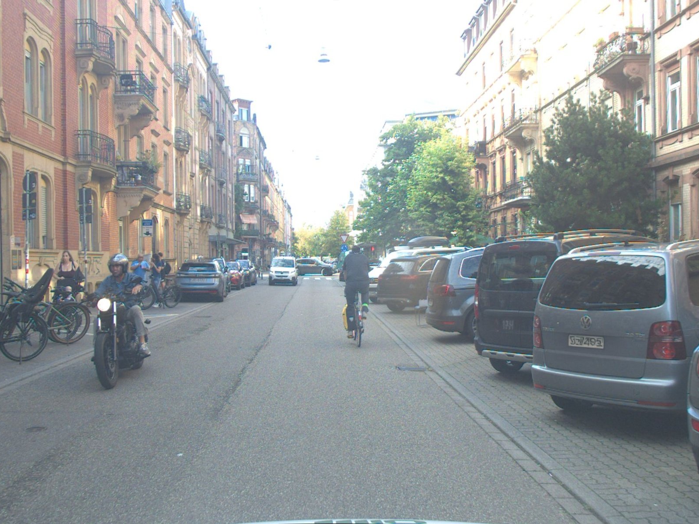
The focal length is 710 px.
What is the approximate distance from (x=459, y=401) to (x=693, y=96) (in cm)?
1876

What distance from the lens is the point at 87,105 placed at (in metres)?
24.3

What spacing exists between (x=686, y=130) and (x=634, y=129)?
3984mm

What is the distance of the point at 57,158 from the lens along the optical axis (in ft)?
70.0

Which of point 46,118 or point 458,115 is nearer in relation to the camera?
point 46,118

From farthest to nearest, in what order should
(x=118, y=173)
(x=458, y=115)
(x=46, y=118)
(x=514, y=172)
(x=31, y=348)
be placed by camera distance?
(x=458, y=115) → (x=514, y=172) → (x=118, y=173) → (x=46, y=118) → (x=31, y=348)

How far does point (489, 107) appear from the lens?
48.4 m

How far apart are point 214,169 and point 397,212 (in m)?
14.9

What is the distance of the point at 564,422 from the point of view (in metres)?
6.79

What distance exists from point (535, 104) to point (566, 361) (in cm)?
3446

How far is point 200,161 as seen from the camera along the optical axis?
162 feet

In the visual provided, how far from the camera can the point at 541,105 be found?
3751cm

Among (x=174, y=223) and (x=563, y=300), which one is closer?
(x=563, y=300)

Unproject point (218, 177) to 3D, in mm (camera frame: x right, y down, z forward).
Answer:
(-10944, -6782, 58756)

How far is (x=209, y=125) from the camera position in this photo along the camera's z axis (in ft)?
171

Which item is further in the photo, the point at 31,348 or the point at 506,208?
the point at 506,208

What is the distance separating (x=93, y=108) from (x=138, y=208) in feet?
17.9

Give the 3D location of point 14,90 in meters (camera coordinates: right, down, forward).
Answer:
(-8.87, -4.33, 18.43)

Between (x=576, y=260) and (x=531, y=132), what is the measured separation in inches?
1278

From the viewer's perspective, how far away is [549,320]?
22.3 feet

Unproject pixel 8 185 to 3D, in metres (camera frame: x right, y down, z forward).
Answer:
(-8.92, -1.90, 18.22)

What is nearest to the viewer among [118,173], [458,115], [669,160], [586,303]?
[586,303]

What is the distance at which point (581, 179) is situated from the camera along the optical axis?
22731 mm
